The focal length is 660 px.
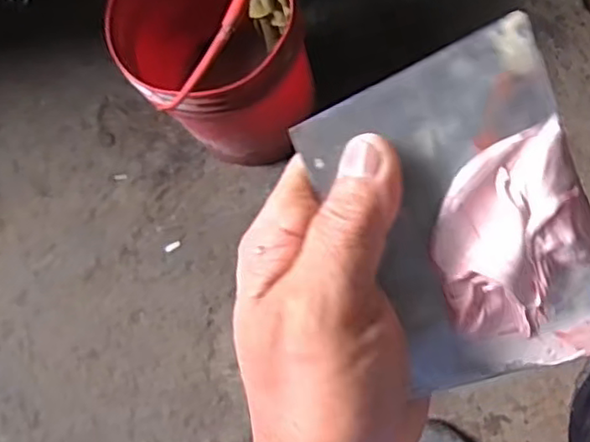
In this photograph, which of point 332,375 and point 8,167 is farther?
point 8,167

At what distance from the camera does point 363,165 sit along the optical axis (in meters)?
0.207

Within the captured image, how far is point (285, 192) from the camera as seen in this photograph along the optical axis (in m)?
0.220

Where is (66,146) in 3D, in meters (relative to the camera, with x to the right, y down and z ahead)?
(-0.482, -0.164, 1.536)

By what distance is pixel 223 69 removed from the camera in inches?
52.42

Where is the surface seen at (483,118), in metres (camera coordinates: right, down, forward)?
(0.065, -0.035, 0.216)

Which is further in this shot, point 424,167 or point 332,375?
point 424,167

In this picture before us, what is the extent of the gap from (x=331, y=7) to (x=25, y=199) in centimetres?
78.4

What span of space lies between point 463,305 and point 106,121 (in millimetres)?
1441

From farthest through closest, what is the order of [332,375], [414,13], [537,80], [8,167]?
[8,167]
[414,13]
[537,80]
[332,375]

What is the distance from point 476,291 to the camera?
0.215 m

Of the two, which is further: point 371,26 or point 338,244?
point 371,26

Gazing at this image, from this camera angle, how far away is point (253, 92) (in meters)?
1.178

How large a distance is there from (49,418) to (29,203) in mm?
453

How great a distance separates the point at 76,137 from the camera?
154.3 centimetres

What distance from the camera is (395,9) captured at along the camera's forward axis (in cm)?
142.5

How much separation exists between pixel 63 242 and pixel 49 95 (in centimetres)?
34.1

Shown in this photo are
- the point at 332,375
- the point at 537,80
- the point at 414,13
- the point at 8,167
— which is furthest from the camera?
the point at 8,167

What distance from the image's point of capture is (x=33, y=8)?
61.43 inches

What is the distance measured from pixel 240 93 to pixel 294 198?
3.177 feet

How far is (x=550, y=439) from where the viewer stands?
3.784 feet

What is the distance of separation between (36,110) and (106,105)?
0.152 meters

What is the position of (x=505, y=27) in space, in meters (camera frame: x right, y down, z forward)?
(0.071, -0.066, 0.212)
